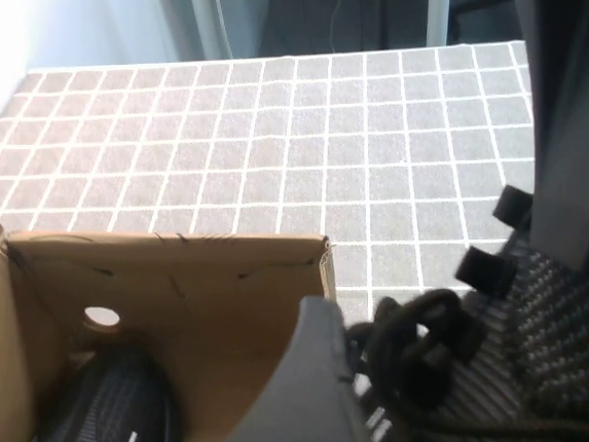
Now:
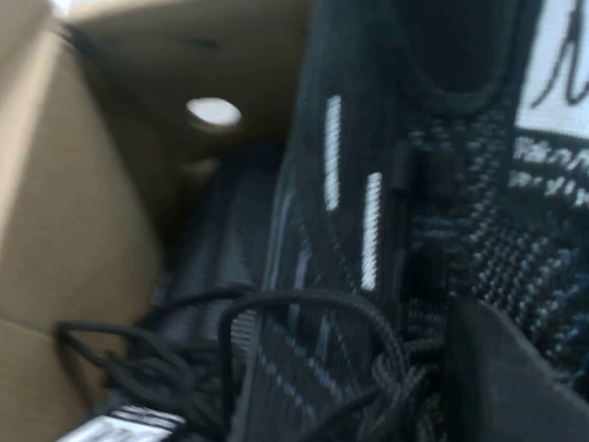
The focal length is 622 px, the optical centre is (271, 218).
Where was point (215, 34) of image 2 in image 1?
[109, 267]
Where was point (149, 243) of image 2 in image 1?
[26, 410]
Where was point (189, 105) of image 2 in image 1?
[86, 310]
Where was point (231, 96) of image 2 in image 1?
[117, 308]
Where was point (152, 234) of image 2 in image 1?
[30, 404]
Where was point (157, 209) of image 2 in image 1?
[39, 383]
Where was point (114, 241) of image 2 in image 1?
out of view
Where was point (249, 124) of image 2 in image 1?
[125, 329]
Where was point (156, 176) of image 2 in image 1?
[45, 357]
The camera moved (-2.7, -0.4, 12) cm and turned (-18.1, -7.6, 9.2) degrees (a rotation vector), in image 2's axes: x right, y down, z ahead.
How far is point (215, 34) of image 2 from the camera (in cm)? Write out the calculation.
Same point in image 1: (109, 267)
Lens distortion: small
Without the rotation = (109, 267) rotated by (18.1, 7.6, -9.2) degrees = (187, 88)
Disparity in y = 88 - 34 = 54 px
Pixels from centre = 88 - 218 = -130 px
Depth = (focal length * move down - pixels from centre * move ahead) / disparity = (622 * (-0.4) - (-130) * 12) / 54 = (-248.8 - (-1560)) / 54 = 1311.2 / 54 = 24.3 cm
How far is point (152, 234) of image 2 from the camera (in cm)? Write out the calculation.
Same point in image 1: (30, 404)
Lens distortion: small
Without the rotation = (30, 404) rotated by (18.1, 7.6, -9.2) degrees = (145, 226)
Disparity in y = 226 - 234 = -8 px, too small to triangulate
Depth ≈ 30.9 cm
